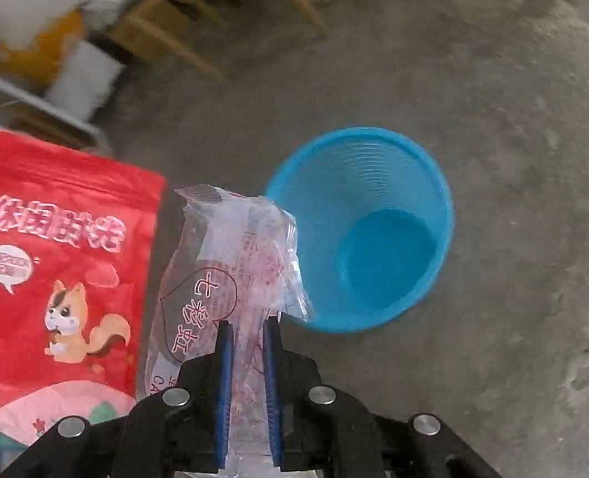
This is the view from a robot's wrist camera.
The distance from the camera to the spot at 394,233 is 21.8 inches.
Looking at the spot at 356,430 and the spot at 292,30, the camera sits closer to the spot at 356,430.
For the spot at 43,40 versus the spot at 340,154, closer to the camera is the spot at 340,154.
